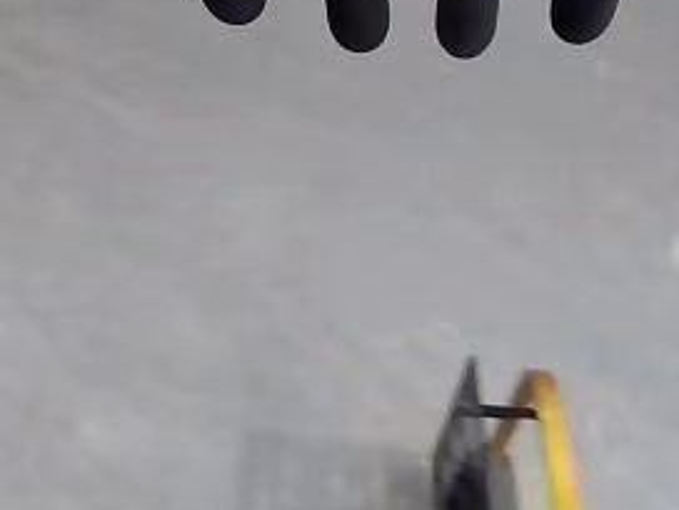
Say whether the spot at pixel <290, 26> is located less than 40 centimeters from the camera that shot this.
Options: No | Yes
No
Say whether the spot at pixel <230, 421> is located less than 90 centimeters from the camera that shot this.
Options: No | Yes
Yes
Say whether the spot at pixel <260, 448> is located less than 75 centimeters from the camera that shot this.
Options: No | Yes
Yes
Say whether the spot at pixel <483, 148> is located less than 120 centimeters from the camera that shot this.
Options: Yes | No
Yes
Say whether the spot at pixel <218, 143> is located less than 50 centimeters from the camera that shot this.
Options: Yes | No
No
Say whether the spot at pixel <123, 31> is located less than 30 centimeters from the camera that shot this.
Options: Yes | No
No
